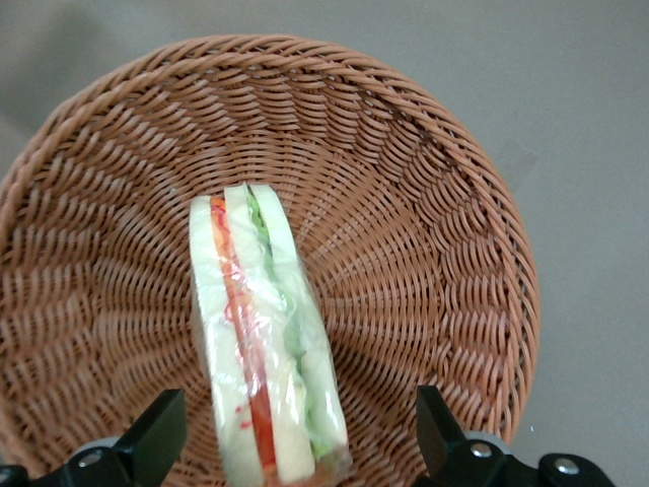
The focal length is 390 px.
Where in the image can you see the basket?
[426, 214]

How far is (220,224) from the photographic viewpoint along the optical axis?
19.6 centimetres

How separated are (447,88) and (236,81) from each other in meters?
0.137

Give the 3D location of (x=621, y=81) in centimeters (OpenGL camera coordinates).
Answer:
(19.4, 11.1, -26.0)

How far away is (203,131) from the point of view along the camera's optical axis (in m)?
0.231

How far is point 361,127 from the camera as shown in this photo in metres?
0.222

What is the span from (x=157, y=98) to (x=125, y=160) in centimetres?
4.4

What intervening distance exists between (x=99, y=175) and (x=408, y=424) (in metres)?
0.234

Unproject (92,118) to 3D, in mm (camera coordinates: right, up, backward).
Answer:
(-120, 67, -199)

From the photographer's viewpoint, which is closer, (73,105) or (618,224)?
(73,105)

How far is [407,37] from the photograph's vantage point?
0.255m

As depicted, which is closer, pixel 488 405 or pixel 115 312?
pixel 488 405

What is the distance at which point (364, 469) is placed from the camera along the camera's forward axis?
0.238 metres

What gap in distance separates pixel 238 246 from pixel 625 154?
10.19 inches

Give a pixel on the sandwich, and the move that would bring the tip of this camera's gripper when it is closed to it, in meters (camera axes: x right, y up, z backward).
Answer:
(266, 350), offset (-0.012, 0.013, 0.010)

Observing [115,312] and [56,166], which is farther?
[115,312]

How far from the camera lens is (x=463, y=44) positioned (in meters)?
0.256

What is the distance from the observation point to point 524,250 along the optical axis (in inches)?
7.89

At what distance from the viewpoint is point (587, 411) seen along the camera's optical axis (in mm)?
264
